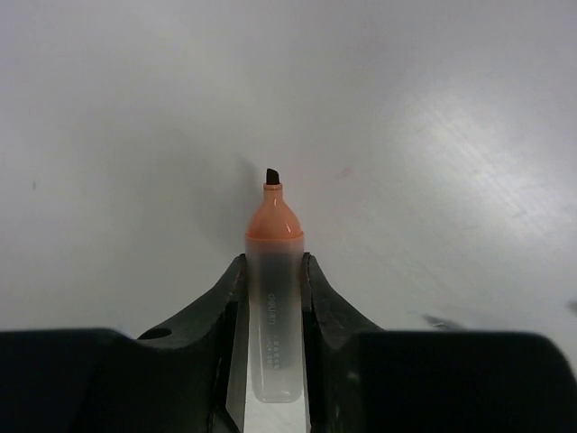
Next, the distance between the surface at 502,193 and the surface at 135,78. about 169mm
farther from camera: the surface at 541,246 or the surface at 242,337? the surface at 541,246
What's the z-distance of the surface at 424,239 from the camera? about 162mm
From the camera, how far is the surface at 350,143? about 155mm
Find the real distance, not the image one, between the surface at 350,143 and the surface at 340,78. about 28mm
